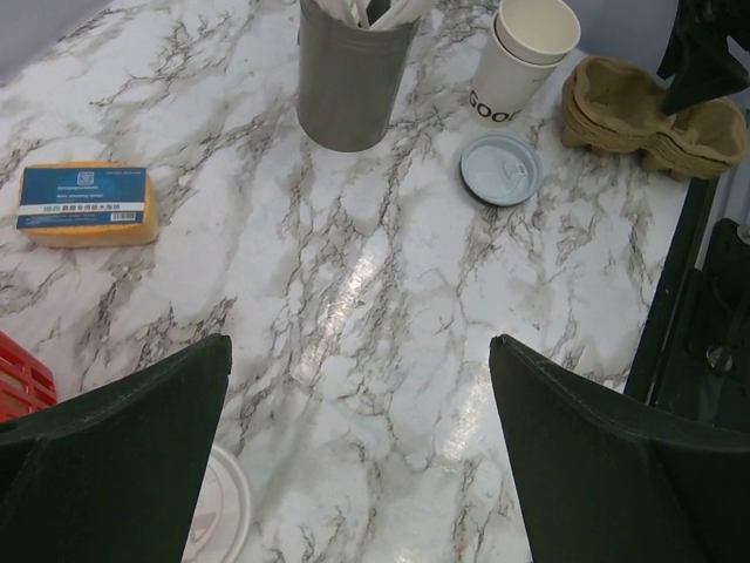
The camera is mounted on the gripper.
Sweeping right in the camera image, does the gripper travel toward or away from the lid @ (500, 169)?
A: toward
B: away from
A: toward
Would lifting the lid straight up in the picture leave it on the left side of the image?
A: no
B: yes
A: no
